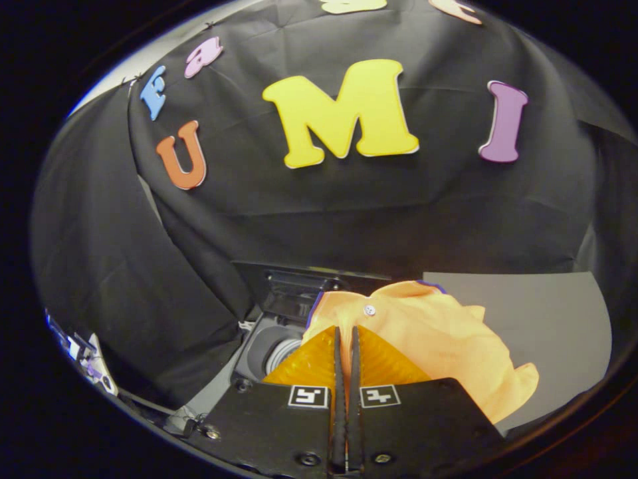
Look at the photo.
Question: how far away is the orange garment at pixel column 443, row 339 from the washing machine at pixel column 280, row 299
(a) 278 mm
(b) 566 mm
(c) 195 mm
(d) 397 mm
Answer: (d) 397 mm

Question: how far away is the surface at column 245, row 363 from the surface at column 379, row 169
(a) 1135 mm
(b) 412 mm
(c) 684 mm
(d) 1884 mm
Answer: (c) 684 mm

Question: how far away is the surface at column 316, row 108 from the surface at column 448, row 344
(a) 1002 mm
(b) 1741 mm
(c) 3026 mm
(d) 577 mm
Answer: (d) 577 mm

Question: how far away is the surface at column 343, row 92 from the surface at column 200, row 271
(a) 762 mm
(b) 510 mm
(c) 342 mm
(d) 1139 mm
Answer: (d) 1139 mm

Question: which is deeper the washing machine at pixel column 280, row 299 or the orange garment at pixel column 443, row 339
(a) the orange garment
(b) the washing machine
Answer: (b) the washing machine

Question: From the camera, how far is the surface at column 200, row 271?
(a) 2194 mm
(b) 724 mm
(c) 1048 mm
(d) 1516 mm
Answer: (c) 1048 mm

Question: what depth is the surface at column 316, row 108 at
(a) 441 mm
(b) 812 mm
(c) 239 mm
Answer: (a) 441 mm

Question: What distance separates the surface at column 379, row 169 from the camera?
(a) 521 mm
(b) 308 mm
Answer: (a) 521 mm

